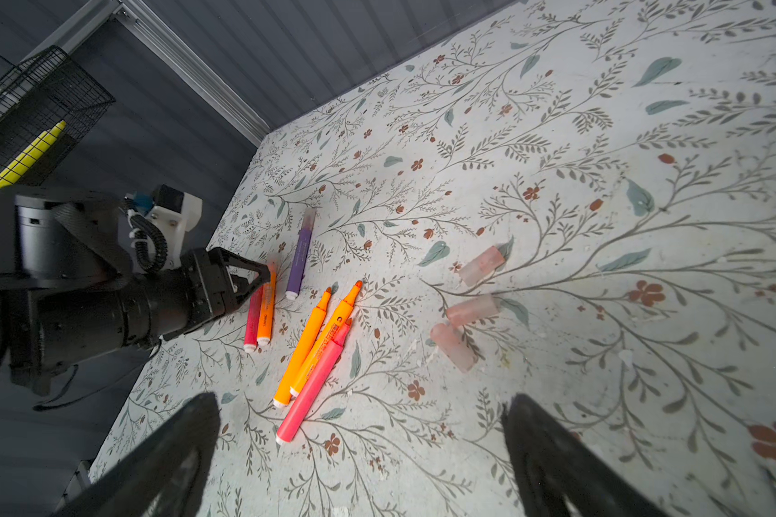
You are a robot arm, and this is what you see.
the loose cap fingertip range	15.8 centimeters
